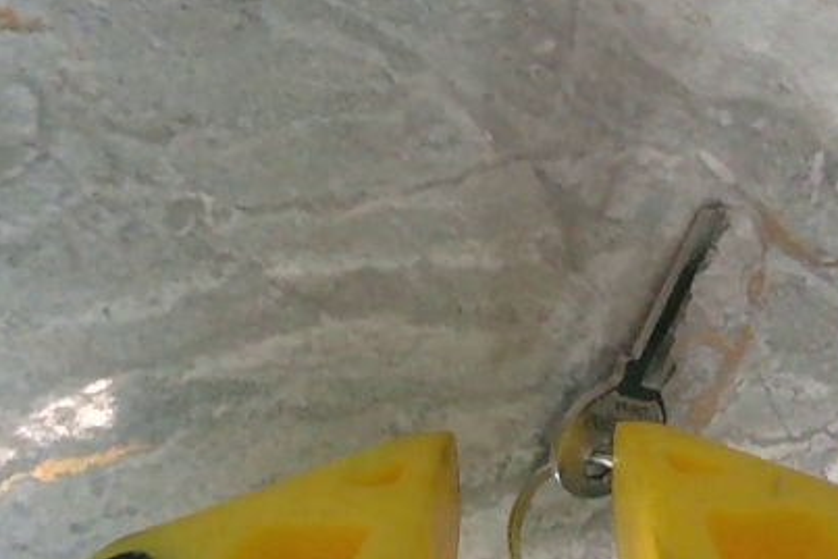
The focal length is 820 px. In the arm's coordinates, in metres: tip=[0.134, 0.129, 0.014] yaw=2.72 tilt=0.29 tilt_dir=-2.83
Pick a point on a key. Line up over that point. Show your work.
Key: pixel (633, 393)
Spot straight below the gripper: (527, 435)
Error right in the picture ≈ 0.014 m
Error up in the picture ≈ 0.003 m
Picture right, in the arm's axes = (cos(yaw), sin(yaw)) = (cos(2.72), sin(2.72)) = (-0.912, 0.409)
Picture up, in the arm's axes = (-sin(yaw), cos(yaw)) = (-0.409, -0.912)
Move = error right · picture right + error up · picture up = 0.014 · (-0.912, 0.409) + 0.003 · (-0.409, -0.912) = (-0.014, 0.003) m
Target = tip + move = (0.134, 0.129) + (-0.014, 0.003) = (0.120, 0.132) m
Length of the move = √((-0.014)² + 0.003²) = 0.014 m
Already lined up (within 0.02 m)? 0.014 < 0.02, so yes
